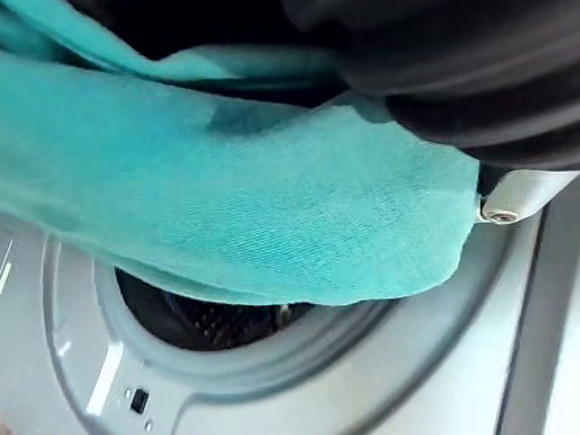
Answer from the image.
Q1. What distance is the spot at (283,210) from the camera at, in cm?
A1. The spot at (283,210) sits about 9.4 cm away.

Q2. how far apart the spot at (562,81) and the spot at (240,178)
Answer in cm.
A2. My estimate is 6.5 cm.

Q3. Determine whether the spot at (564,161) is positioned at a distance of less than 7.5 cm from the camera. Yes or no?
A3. Yes

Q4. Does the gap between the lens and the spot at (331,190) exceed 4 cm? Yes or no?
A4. Yes

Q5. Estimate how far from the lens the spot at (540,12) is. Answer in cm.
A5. 3.9 cm, roughly.

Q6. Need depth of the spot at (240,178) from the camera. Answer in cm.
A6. Its depth is about 9.2 cm.

